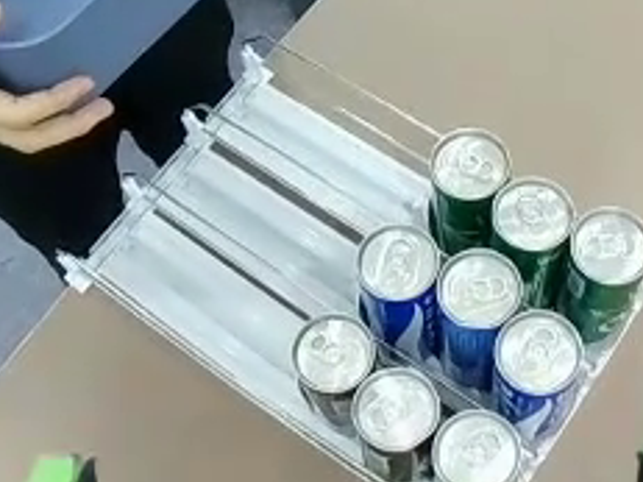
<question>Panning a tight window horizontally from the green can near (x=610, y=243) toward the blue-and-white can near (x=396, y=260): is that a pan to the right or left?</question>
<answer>Left</answer>
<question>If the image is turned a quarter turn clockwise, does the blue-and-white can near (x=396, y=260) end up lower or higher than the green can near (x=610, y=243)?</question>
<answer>Higher</answer>
